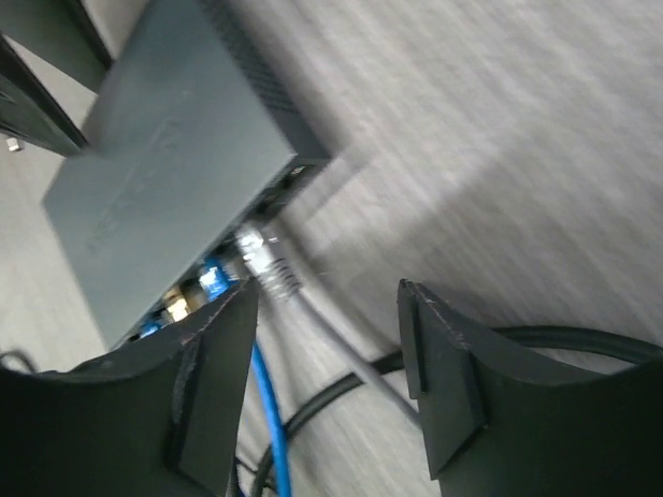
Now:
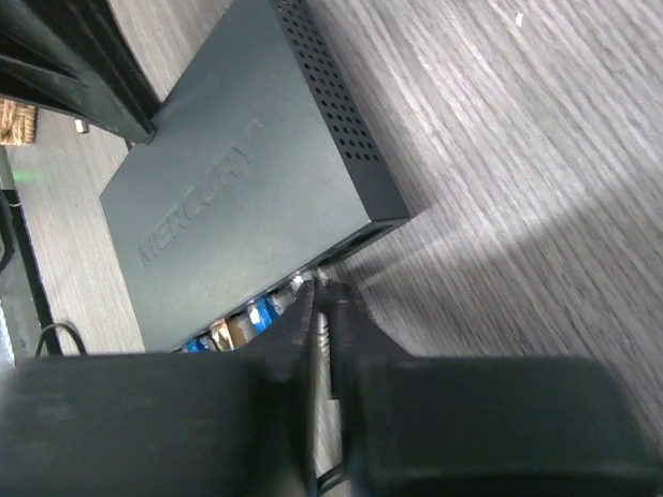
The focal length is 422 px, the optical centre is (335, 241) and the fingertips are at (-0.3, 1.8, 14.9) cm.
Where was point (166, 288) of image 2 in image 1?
[117, 272]
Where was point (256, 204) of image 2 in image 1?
[194, 167]
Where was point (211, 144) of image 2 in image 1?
[146, 123]
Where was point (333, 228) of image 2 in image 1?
[264, 168]
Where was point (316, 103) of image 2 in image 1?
[237, 66]
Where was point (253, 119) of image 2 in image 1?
[182, 92]
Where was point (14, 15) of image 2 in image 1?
out of view
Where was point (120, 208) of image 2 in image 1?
[65, 206]
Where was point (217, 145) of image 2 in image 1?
[153, 123]
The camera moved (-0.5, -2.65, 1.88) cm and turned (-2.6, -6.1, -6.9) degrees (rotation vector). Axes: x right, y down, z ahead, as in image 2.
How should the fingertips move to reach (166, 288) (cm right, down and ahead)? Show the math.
Same point in image 1: (117, 272)
Lens distortion: small
Corrected for the turn = (117, 272) rotated by (2.6, 6.1, 6.9) degrees = (170, 229)
Parallax in y = 229 - 288 = -59 px
Pixels from centre = 229 - 241 = -12 px
Depth = (focal length * move down - pixels from centre * move ahead) / parallax = (422 * (-2.65) - (-12) * 1.88) / (-59) = (-1118.3 - (-22.56)) / (-59) = -1095.74 / (-59) = 18.6 cm
Right of the camera = (x - centre x) * depth / focal length = (166 - 335) * 18.6 / 422 = -7.4 cm
Down from the camera = (y - centre y) * depth / focal length = (288 - 241) * 18.6 / 422 = 2.1 cm
From the fingertips = (right, down, depth) - fingertips = (-7.4, 2.1, 18.6) - (-0.3, 1.8, 14.9) = (-7.1, 0.3, 3.7) cm
Between the fingers? no
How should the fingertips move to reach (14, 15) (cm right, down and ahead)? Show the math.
Same point in image 1: out of view, so can't triangulate
Depth ~ 13.9 cm
Right of the camera = (x - centre x) * depth / focal length = (14 - 335) * 13.9 / 422 = -10.6 cm
Down from the camera = (y - centre y) * depth / focal length = (15 - 241) * 13.9 / 422 = -7.4 cm
From the fingertips = (right, down, depth) - fingertips = (-10.6, -7.4, 13.9) - (-0.3, 1.8, 14.9) = (-10.3, -9.2, -1.0) cm
Between the fingers? no
